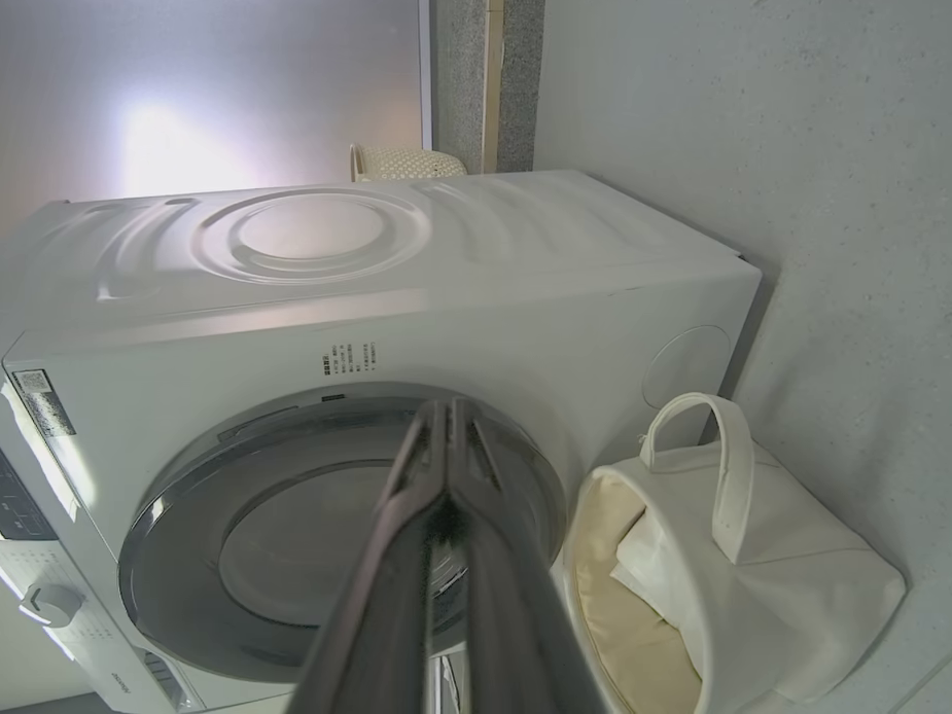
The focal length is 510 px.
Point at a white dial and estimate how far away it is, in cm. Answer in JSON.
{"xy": [53, 602], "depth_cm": 49.4}
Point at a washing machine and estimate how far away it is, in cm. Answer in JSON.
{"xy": [144, 393], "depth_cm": 38.0}
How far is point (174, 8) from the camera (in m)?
0.939
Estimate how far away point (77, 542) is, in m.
0.447
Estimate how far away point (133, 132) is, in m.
1.014
